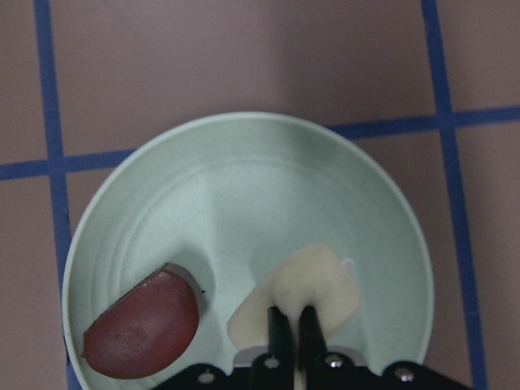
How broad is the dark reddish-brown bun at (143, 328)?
4.1 centimeters
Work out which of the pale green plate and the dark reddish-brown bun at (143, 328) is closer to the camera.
the dark reddish-brown bun
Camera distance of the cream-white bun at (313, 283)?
20.3 centimeters
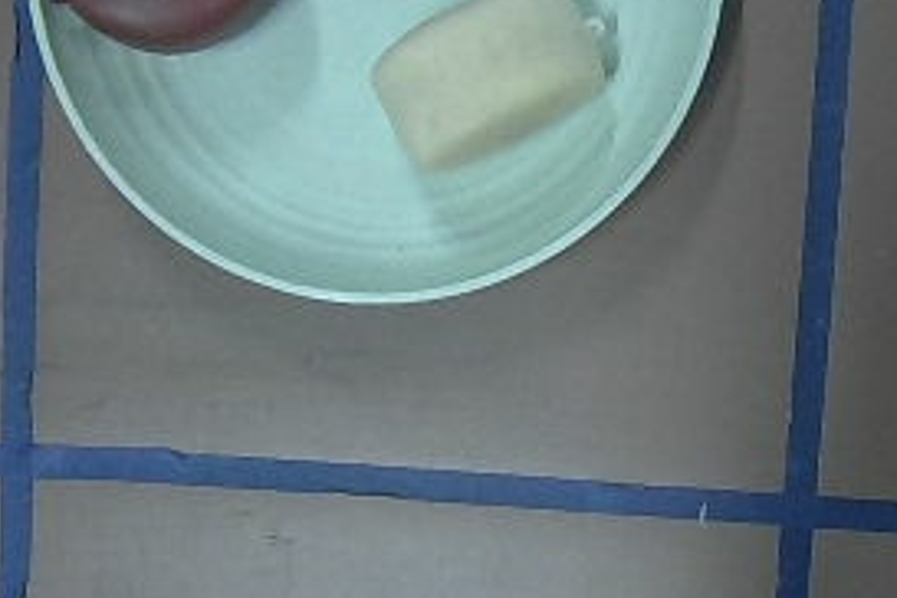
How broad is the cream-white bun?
3.9 centimeters
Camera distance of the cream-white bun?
42.1 centimeters
